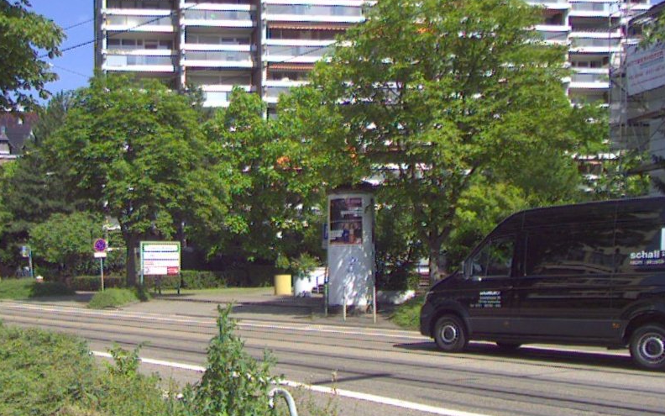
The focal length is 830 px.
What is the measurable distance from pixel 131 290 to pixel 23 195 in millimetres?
26835

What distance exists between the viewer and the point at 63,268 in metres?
58.2

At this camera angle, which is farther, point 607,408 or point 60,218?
point 60,218

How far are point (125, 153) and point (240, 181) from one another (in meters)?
10.2

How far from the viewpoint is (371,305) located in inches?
1165

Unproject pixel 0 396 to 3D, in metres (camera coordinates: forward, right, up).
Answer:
(8.25, -3.52, -1.91)

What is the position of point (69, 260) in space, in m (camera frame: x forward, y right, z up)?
(55.85, -18.36, -3.41)

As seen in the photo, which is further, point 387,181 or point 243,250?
point 243,250

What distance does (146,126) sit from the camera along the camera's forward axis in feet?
136

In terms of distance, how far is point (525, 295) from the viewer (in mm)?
14980

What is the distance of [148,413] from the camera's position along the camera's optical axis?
24.8 feet

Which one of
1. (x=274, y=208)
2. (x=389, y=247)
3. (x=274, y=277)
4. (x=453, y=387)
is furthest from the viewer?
(x=274, y=208)

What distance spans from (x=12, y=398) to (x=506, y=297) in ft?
31.2

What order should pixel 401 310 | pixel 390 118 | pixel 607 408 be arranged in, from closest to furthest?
pixel 607 408
pixel 401 310
pixel 390 118

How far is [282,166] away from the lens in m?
47.3

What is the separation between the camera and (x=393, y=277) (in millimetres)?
34362

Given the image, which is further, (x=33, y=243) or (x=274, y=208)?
(x=33, y=243)

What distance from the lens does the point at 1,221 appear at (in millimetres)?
63628

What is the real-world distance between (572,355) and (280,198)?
3683 centimetres

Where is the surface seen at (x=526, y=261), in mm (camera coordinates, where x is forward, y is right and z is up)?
(15265, 3210, -923)

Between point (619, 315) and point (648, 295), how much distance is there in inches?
21.9

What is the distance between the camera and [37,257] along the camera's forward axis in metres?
62.0

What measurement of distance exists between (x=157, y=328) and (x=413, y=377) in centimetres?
990
